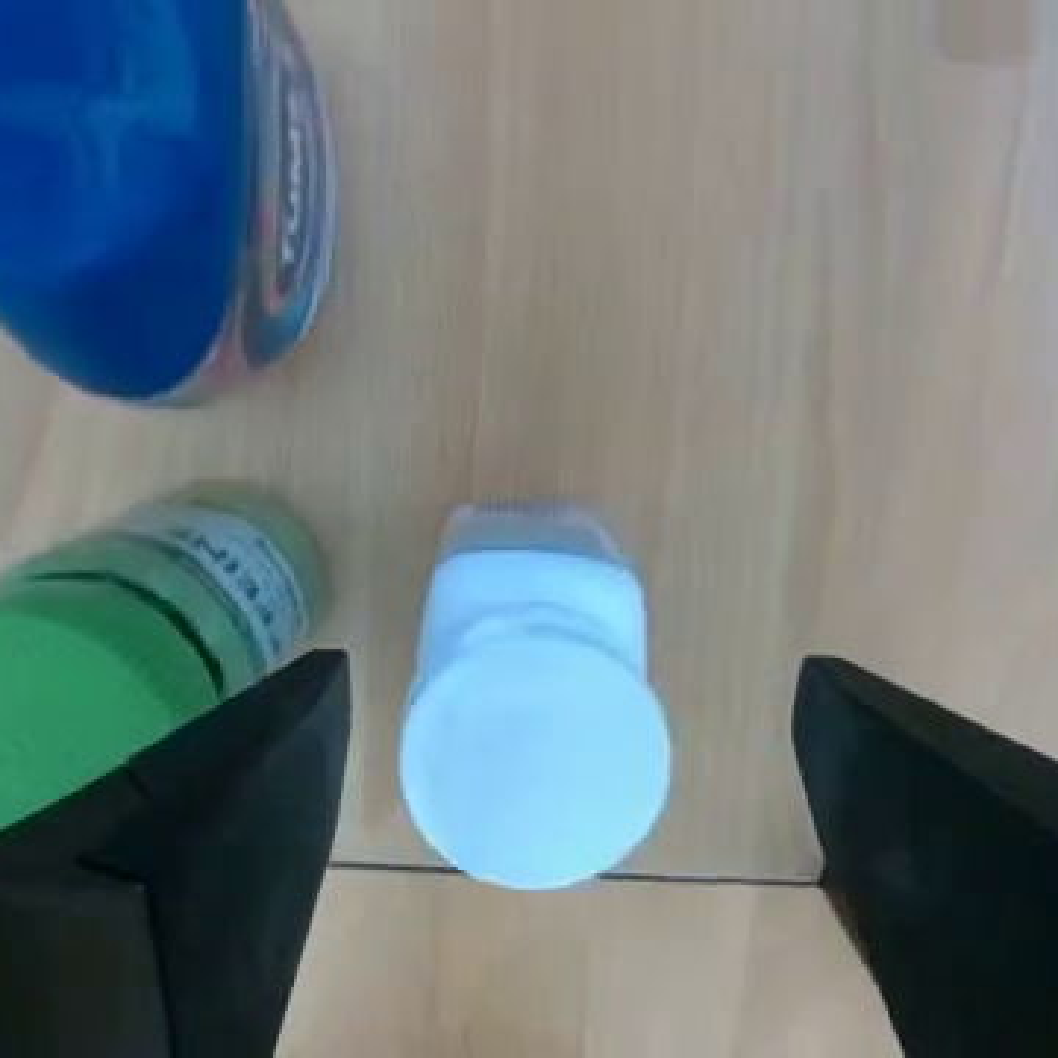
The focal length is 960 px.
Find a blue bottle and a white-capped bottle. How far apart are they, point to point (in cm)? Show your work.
Blue bottle: at (113, 145), depth ≈ 11.3 cm
White-capped bottle: at (536, 736), depth ≈ 13.6 cm
Gap across the image ≈ 9.1 cm
Depth gap = 13.6 - 11.3 = 2.3 cm
Straight-line distance = sqrt(gap across the image^2 + depth gap^2) = sqrt(9.1^2 + 2.3^2) = 9.4 cm
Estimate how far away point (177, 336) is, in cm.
13.2
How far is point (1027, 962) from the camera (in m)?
0.067
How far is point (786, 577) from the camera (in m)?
0.219
